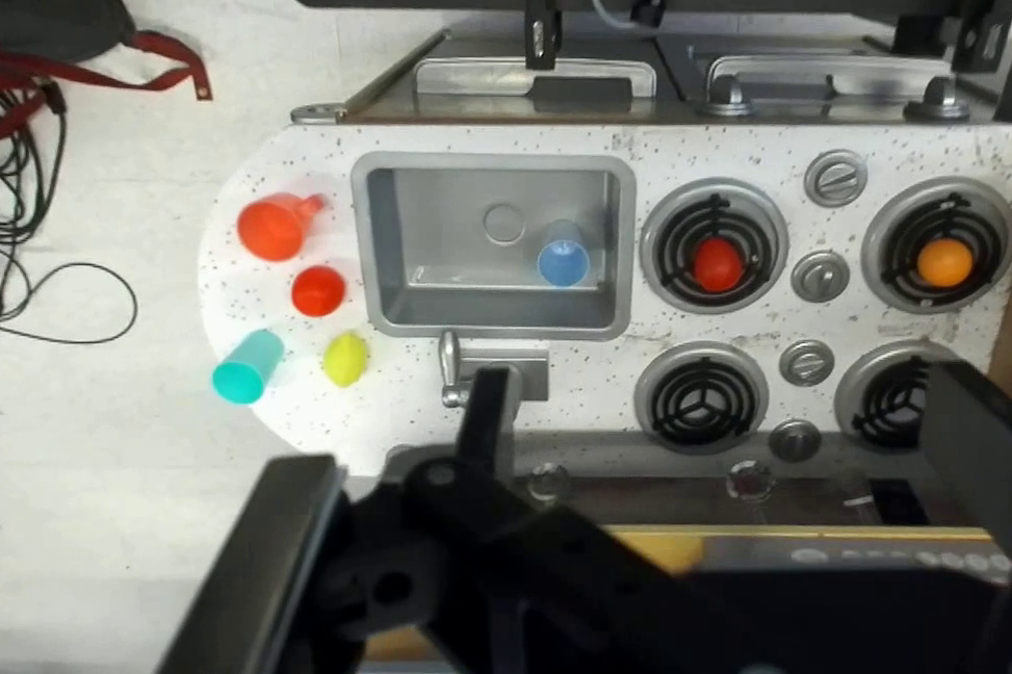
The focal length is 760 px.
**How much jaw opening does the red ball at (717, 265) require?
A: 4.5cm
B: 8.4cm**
A

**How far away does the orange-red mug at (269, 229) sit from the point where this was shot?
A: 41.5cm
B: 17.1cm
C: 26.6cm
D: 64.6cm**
D

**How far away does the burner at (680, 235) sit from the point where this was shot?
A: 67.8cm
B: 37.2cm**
A

